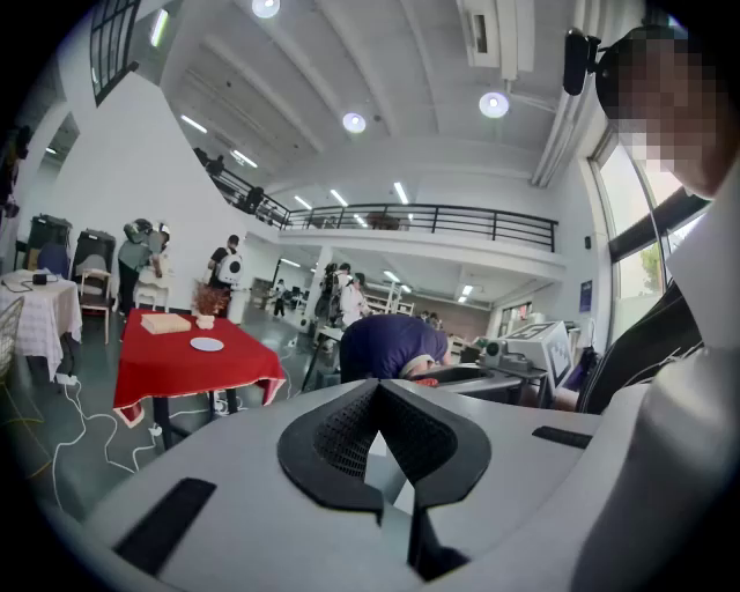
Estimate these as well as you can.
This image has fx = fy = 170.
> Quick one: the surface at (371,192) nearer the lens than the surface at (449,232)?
no
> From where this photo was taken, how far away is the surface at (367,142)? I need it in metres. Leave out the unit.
3.68
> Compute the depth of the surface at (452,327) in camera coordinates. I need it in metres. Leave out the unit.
5.96
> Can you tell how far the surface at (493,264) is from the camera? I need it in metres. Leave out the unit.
2.94
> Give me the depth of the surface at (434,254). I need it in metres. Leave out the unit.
3.39
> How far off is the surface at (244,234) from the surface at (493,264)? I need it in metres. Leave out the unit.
5.19
